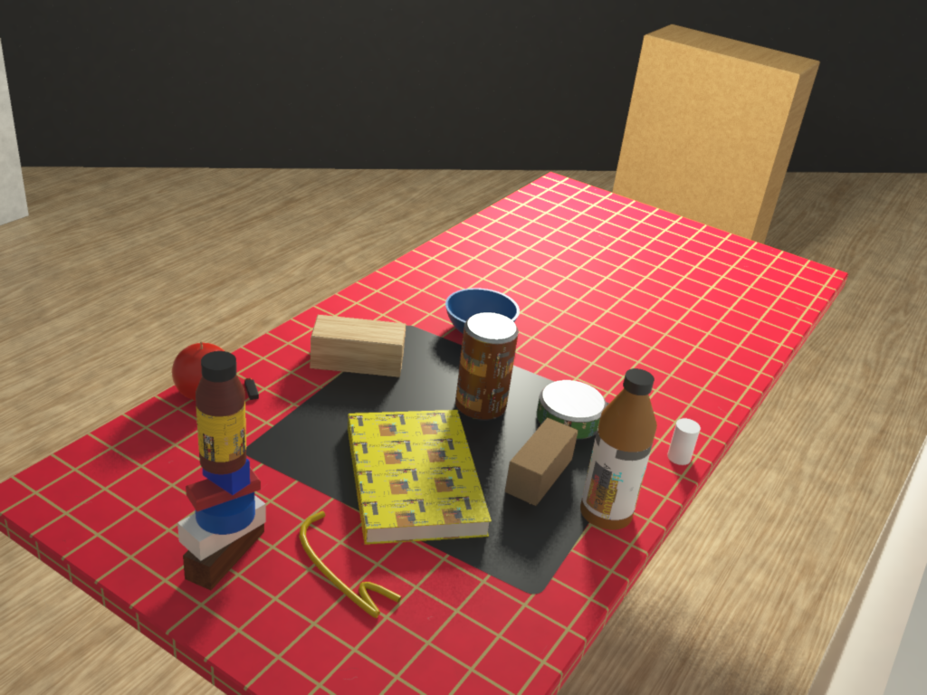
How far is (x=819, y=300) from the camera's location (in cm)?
154.7

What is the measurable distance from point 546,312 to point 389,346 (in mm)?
307

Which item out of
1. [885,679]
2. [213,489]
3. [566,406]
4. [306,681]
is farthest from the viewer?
[566,406]

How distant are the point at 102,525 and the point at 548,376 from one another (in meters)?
0.59

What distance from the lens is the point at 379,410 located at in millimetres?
1178

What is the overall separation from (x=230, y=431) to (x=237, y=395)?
0.04 m

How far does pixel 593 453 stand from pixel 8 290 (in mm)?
2425

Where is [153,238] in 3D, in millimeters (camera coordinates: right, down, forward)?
(-1065, -375, 3249)

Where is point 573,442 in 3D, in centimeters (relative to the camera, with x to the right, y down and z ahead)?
(12.9, 11.2, 111.3)

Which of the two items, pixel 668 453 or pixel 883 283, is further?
pixel 883 283

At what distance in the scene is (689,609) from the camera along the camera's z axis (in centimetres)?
208.2

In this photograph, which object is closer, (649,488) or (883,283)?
(649,488)

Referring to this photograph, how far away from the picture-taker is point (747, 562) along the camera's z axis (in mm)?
2224

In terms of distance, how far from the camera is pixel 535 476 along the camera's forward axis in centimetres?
104.0

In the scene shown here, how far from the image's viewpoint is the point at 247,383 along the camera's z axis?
1.19m

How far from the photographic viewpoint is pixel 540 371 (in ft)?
4.23

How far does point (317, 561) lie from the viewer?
0.95 metres
